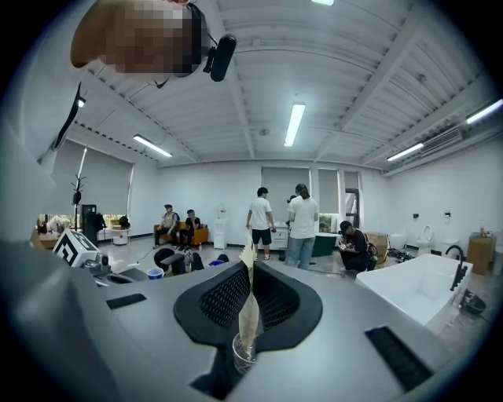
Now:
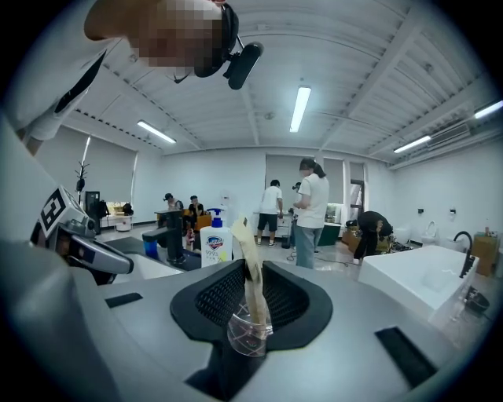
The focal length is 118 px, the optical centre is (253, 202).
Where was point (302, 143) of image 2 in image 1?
[297, 155]
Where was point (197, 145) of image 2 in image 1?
[193, 158]
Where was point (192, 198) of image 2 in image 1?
[188, 212]
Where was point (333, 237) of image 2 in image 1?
[330, 247]
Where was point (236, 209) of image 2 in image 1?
[233, 222]
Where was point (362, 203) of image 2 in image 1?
[357, 211]
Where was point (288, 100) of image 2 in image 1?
[282, 115]
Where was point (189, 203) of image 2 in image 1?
[185, 217]
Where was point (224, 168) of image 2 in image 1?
[220, 181]
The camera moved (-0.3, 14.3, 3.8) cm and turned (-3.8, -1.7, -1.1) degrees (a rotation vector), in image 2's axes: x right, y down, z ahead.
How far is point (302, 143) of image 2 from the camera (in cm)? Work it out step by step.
Same point in image 1: (297, 155)
Lens distortion: too large to triangulate
Depth by eye ≈ 307.1 cm
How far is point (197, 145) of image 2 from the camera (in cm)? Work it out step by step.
Same point in image 1: (193, 158)
Lens distortion: too large to triangulate
Depth by eye ≈ 327.5 cm
